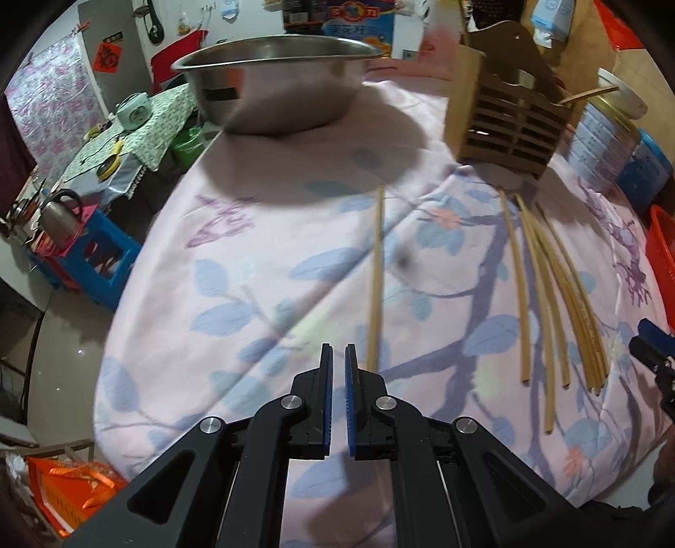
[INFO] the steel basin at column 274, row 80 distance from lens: 7.3 inches.
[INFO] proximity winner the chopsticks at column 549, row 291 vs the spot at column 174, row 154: The chopsticks at column 549, row 291.
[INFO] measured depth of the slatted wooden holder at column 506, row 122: 7.8 inches.
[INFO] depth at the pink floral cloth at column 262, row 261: 7.4 inches.
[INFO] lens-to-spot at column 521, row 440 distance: 4.6 inches.
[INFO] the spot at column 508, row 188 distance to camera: 9.4 inches.
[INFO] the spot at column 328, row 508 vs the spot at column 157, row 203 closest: The spot at column 328, row 508.
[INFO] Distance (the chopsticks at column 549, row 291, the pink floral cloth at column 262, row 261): 9.5 inches.
